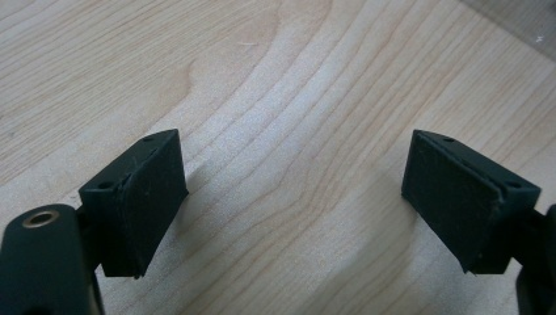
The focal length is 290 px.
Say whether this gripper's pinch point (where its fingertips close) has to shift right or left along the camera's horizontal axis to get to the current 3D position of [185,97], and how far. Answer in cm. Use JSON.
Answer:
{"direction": "left", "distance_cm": 4.3}

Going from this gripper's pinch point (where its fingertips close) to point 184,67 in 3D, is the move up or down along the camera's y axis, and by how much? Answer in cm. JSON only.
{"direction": "up", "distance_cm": 3.4}

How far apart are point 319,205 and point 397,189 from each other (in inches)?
1.18

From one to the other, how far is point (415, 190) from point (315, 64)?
68 millimetres

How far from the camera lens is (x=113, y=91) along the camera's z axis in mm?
118

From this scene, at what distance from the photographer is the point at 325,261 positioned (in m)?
0.09

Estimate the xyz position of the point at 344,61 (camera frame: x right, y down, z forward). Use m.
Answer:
(0.029, -0.043, 0.126)

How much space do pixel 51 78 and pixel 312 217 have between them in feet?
0.40

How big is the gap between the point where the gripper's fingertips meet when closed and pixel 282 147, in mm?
4

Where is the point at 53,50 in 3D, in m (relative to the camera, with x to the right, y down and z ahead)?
(-0.100, -0.048, 0.125)

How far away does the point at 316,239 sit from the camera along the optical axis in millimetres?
97

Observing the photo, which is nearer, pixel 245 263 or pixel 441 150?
pixel 441 150

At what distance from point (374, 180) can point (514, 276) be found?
0.05 m

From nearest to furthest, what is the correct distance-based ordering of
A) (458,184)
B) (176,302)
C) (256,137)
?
(458,184) < (176,302) < (256,137)

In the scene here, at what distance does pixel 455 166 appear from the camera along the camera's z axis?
6.8 centimetres

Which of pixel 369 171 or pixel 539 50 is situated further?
pixel 539 50

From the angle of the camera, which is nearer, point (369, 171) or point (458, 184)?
point (458, 184)

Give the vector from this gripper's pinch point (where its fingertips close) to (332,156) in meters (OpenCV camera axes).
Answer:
(0.016, 0.004, 0.001)

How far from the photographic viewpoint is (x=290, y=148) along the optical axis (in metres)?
0.11

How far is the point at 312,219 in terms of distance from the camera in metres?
0.10

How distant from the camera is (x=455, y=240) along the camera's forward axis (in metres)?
0.07

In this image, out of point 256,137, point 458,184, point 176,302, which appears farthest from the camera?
point 256,137

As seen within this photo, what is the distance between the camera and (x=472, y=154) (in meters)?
0.07

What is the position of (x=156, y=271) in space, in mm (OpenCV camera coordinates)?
(-39, 37, 92)

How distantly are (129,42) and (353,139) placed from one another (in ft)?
0.35

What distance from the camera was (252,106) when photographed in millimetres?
116

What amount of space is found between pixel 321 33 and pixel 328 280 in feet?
0.34
